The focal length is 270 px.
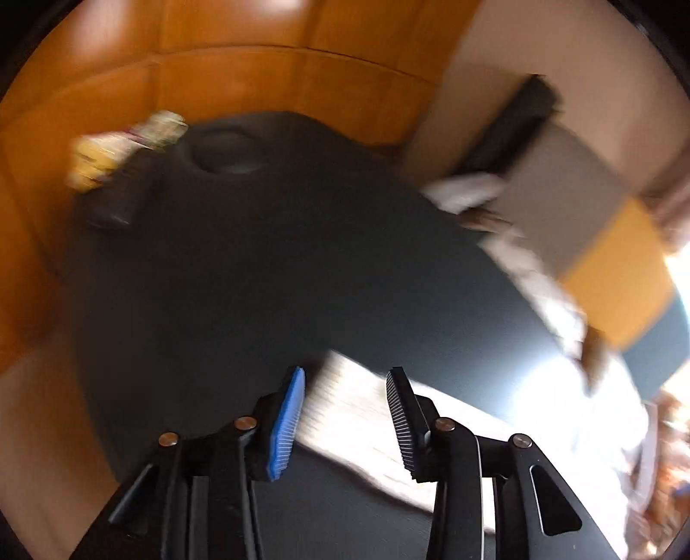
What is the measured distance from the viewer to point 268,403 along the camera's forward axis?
9.0cm

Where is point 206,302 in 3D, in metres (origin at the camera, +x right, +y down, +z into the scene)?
(-0.121, 0.001, 0.210)

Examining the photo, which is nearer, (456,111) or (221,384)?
(221,384)

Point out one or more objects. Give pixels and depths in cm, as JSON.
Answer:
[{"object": "table", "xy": [258, 280], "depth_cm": 24.0}]

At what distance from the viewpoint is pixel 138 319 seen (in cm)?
17.8

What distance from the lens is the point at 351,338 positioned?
0.239 meters

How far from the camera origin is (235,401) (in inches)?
6.96

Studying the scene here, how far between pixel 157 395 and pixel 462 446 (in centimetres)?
20.0

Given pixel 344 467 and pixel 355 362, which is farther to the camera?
pixel 355 362

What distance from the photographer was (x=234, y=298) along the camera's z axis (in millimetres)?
222

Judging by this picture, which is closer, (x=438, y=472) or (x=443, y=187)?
(x=438, y=472)

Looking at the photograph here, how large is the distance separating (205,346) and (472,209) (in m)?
0.757

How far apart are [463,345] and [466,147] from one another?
922mm

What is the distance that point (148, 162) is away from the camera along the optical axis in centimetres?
26.8

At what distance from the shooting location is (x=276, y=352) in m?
0.209

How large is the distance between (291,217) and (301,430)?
232 mm

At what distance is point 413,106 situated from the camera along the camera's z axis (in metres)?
0.839

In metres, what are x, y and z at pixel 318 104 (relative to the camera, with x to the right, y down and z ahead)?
(-0.077, -0.573, 0.613)
